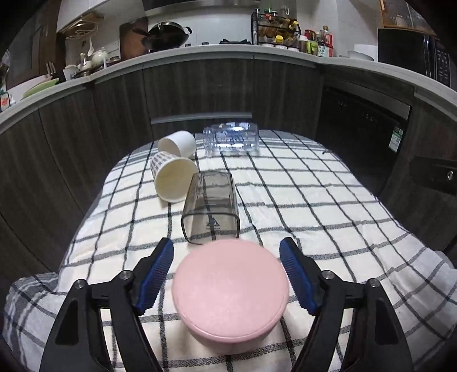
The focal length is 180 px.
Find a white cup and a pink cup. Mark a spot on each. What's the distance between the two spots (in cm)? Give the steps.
White cup: pixel (173, 172), depth: about 25.7 cm
Pink cup: pixel (230, 288), depth: about 7.5 cm
Difference in the image plane: about 11.3 cm
Depth difference = 25.7 - 7.5 = 18.2 cm
Total distance = sqrt(difference in the image plane^2 + depth difference^2) = sqrt(11.3^2 + 18.2^2) = 21.4 cm
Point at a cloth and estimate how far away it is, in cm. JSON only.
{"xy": [296, 190], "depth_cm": 30.6}
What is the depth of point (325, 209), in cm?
26.4
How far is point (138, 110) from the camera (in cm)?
86.1
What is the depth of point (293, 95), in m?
0.842
